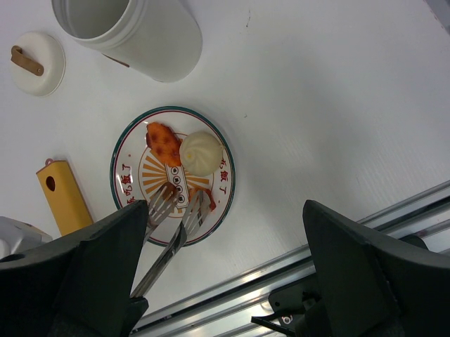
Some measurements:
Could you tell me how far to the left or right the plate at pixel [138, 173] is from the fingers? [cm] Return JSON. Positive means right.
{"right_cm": -13}
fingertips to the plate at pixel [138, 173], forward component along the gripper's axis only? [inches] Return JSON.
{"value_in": 7}
